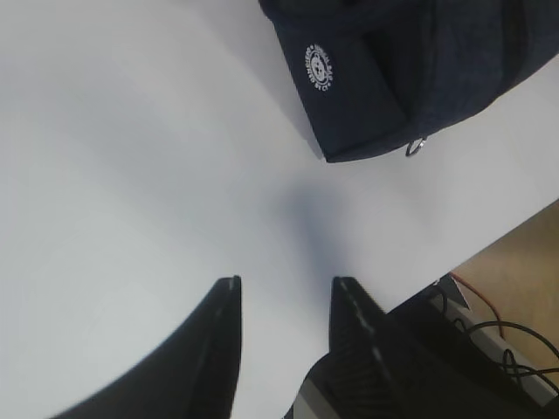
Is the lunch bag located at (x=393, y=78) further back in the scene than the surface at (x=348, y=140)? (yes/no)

no

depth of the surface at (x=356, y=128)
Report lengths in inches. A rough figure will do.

12 inches

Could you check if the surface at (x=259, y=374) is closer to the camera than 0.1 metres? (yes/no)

no

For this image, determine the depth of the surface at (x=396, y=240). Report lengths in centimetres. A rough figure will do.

39 centimetres

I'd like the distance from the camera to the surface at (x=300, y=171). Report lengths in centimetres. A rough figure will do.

37 centimetres

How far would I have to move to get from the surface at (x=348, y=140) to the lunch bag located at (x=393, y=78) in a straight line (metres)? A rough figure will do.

0.08 metres

